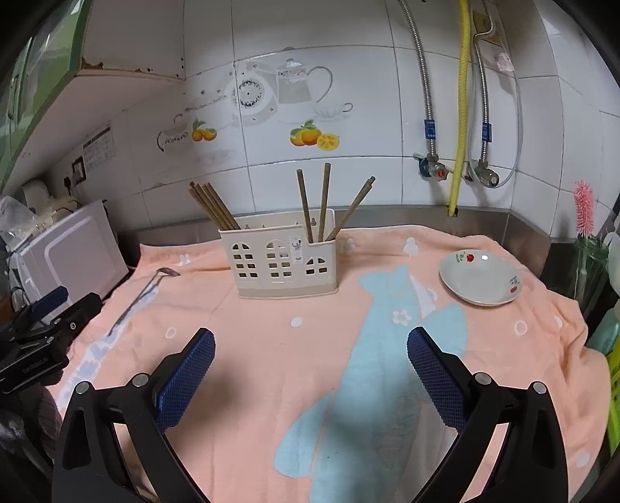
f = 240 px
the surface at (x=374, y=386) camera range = 26.5 cm.
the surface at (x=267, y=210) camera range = 52.5 cm.
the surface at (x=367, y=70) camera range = 34.4 cm.
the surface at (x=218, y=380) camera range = 28.7 cm.
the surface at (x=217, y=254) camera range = 53.5 cm.
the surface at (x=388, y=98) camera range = 37.2 cm.
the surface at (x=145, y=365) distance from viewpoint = 30.1 cm.
